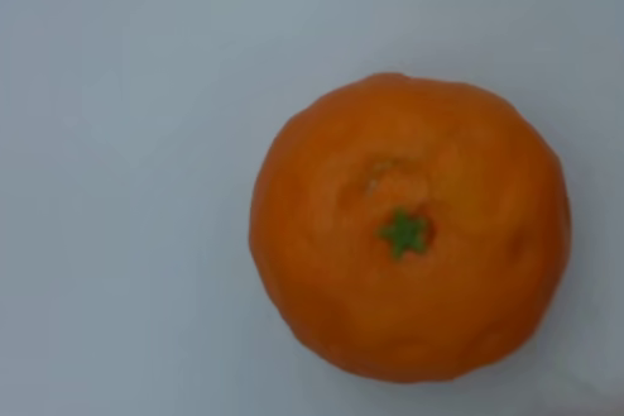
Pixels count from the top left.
**For my lab report, what is the width of the orange? Report lengths in cm. Tell me briefly.**
Best guess: 6.7 centimetres.

